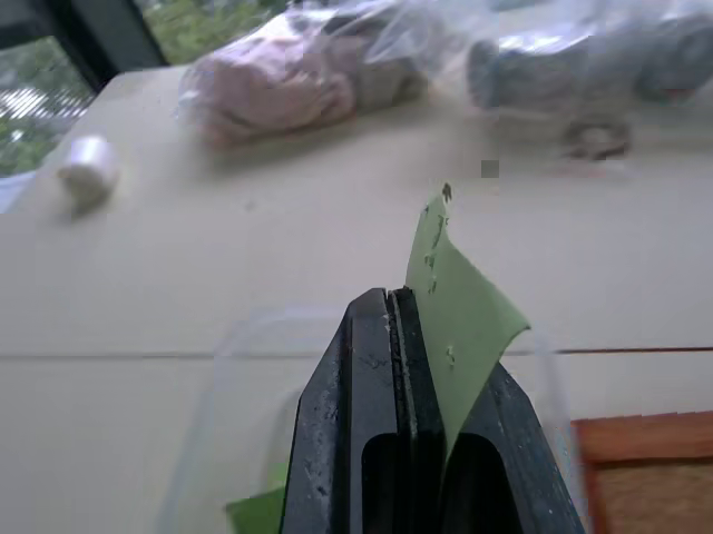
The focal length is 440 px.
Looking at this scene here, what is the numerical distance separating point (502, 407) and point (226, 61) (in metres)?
0.374

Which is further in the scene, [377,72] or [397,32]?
[377,72]

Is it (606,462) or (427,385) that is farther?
(606,462)

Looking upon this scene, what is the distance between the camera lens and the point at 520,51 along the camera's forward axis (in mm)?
284

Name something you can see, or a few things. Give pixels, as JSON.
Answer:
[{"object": "light green paper note", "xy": [456, 316]}]

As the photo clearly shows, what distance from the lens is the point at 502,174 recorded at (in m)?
0.306

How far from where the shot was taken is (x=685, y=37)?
27.1 cm

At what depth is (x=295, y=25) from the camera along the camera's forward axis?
15.43 inches

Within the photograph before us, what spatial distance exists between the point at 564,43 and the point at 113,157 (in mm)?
397

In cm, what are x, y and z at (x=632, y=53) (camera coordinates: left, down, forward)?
(-17.7, -13.9, 27.8)

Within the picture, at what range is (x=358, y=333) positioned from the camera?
0.073 meters

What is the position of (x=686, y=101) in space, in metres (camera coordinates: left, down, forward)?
(-0.230, -0.117, 0.301)

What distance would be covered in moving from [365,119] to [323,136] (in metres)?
0.040

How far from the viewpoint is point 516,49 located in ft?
0.936

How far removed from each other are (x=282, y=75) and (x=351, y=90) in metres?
0.058

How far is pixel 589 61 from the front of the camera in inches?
10.98

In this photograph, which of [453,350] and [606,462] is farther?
[606,462]

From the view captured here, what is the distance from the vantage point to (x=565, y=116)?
30.4 cm
